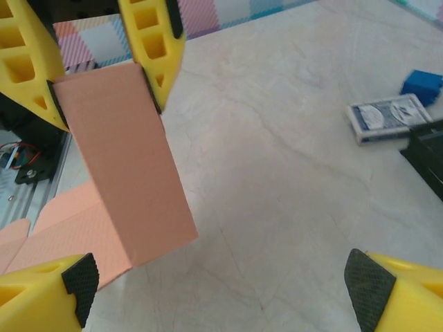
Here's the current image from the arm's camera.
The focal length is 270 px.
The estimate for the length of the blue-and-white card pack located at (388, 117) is 4 inches.
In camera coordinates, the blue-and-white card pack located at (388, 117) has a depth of 14 inches.
